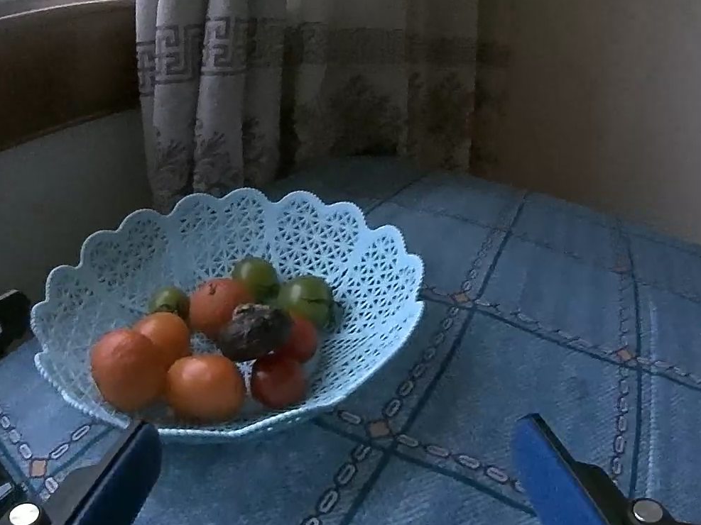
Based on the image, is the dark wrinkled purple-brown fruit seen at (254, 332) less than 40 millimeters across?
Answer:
Yep
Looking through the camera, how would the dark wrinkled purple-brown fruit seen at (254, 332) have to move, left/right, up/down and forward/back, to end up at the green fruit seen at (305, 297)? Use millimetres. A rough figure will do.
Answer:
20 millimeters to the right, then 16 millimeters up, then 52 millimeters forward
